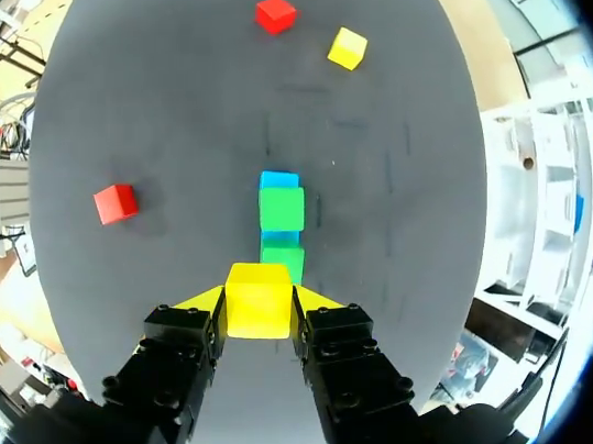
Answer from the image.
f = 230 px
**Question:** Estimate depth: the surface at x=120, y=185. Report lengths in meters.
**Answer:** 0.163 m

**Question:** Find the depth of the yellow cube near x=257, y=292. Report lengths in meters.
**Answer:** 0.094 m

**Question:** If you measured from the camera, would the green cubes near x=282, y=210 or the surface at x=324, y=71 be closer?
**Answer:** the green cubes near x=282, y=210

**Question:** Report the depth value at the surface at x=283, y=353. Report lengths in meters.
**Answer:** 0.241 m

